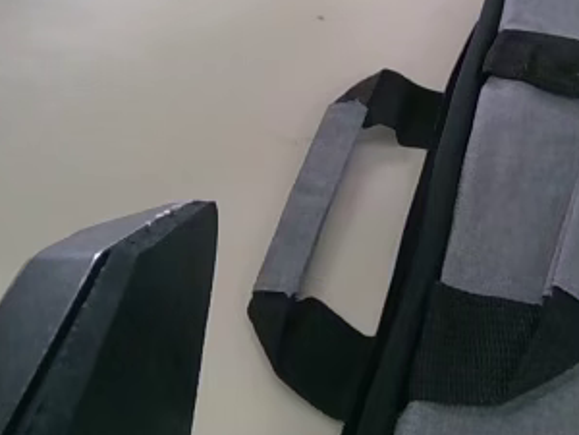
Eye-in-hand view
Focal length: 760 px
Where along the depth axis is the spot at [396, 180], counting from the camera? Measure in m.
0.298 metres
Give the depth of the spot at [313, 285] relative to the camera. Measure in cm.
26.6 centimetres
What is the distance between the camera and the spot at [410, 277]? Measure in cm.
23.3 centimetres
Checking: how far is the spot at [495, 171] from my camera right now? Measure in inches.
10.4 inches
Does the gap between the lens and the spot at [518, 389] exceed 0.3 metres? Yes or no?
no
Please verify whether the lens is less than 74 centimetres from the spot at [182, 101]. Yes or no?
yes
